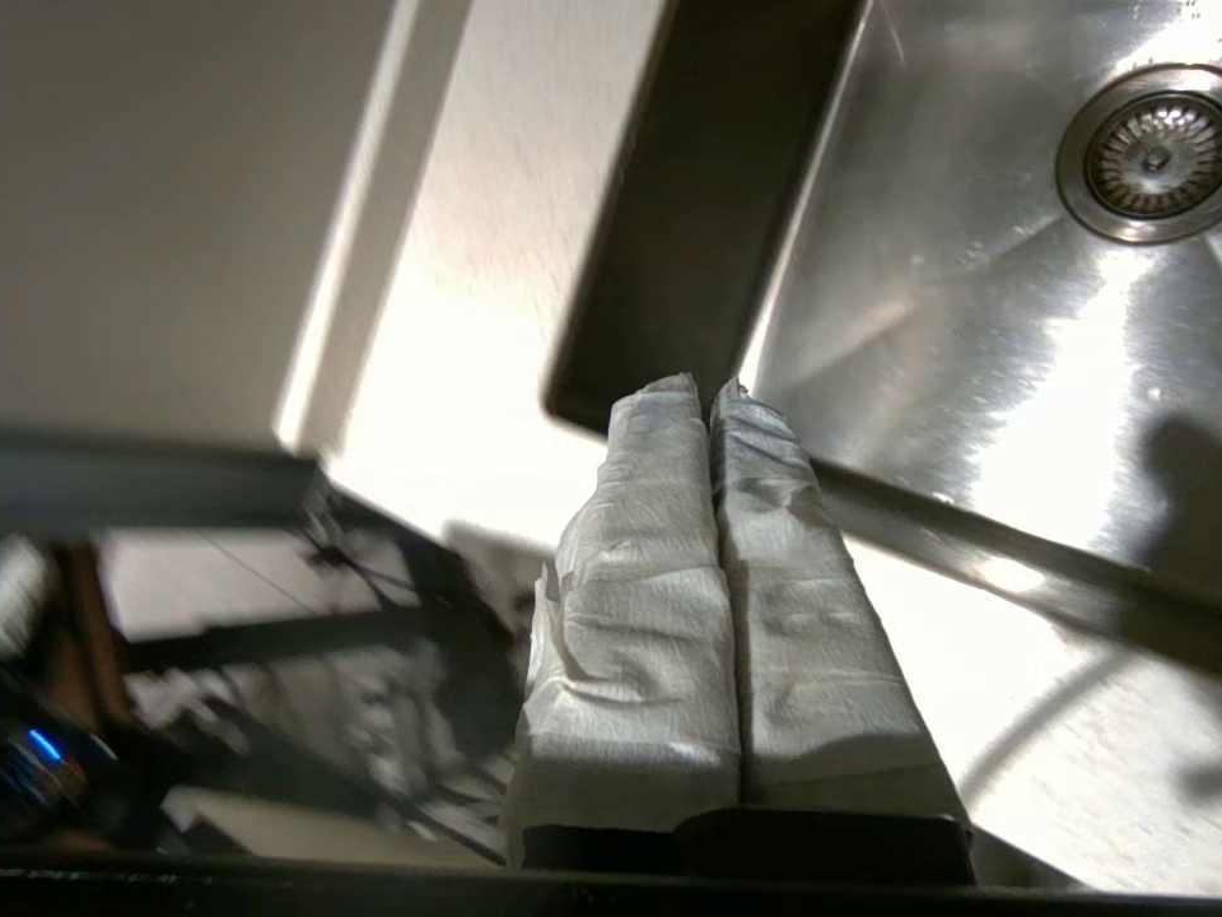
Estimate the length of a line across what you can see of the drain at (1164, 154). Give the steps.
Actual size ≈ 11.1 cm
Edge pixels: (1137, 74), (1190, 232)
Size in pixels = √((1190 − 1137)² + (232 − 74)²) = 167 px
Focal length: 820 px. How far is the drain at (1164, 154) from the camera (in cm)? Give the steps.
Depth = focal length × actual size / size in pixels = 820 × 11.1 / 167 = 54.5 cm
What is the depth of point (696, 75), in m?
0.502
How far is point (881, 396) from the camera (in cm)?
60.7
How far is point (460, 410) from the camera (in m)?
0.514
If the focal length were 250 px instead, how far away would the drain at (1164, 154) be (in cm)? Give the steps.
Depth = focal length × actual size / size in pixels = 250 × 11.1 / 167 = 16.6 cm
